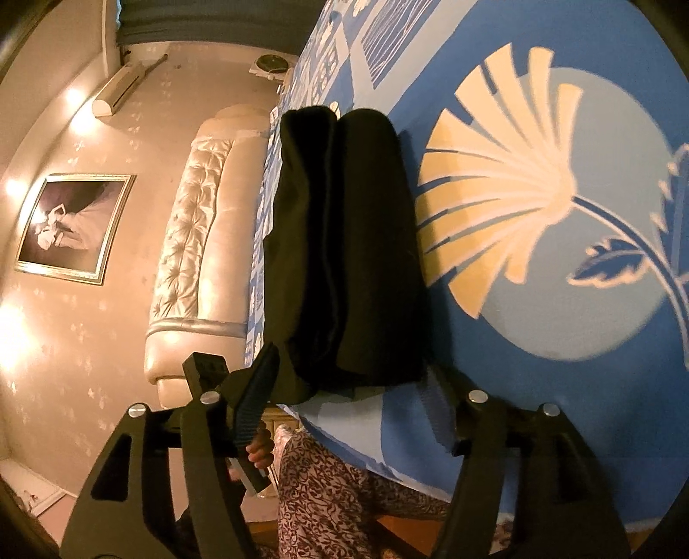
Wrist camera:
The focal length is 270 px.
How far does the camera sit from the bedsheet at pixel (560, 323)?
[A] 0.2 feet
[B] 0.1 feet
[A]
Distance of the tufted headboard at pixel (203, 258) from the lens?
[A] 2.0 feet
[B] 0.5 feet
[C] 4.1 feet
[D] 1.0 feet
[C]
Which of the surface at (207, 103) and the surface at (494, 344) is at the front, depth-wise?
[A] the surface at (207, 103)
[B] the surface at (494, 344)
[B]
